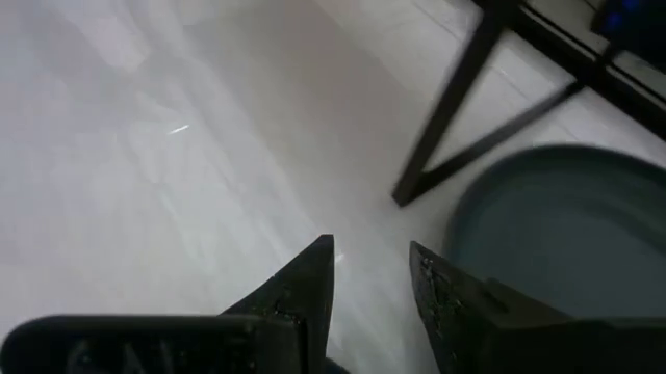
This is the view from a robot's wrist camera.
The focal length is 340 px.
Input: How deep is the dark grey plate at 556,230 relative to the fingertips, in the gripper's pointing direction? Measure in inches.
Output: 3.0 inches in the pointing direction.
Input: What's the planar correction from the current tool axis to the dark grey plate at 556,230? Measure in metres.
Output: You'd move 0.117 metres to the right and 0.035 metres down.
